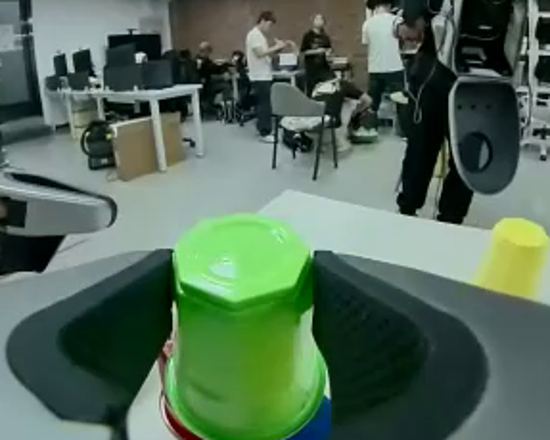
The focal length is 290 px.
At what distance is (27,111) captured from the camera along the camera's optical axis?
376.4cm

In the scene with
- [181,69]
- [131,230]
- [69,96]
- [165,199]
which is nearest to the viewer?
[131,230]

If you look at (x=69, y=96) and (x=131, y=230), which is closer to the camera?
(x=131, y=230)

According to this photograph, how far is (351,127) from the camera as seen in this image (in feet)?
9.892

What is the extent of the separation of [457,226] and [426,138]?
109.3 centimetres

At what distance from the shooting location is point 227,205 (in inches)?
82.04

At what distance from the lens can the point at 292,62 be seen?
13.507 ft

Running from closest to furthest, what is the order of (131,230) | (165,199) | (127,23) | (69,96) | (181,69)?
(131,230) → (165,199) → (181,69) → (69,96) → (127,23)

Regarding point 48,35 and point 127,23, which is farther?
point 127,23

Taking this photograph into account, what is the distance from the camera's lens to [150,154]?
2.519 meters

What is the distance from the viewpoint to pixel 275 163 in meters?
2.596

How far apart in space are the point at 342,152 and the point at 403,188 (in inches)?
57.66

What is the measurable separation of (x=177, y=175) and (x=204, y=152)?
0.613m

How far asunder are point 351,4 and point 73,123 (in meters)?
4.611

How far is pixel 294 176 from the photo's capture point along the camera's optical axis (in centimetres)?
245.8

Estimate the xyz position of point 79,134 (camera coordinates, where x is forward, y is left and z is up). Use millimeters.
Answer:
(3625, 2900, 1089)

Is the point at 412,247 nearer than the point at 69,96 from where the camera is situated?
Yes

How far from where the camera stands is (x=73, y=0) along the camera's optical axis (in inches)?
134.42

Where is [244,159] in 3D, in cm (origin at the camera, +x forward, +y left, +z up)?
(284.2, 30.0, 58.5)

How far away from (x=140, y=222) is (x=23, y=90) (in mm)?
4279

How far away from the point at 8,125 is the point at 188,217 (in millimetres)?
4430

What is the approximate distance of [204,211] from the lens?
6.641 ft

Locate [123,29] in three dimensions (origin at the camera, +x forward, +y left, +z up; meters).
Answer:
(4.329, 2.989, 3.554)
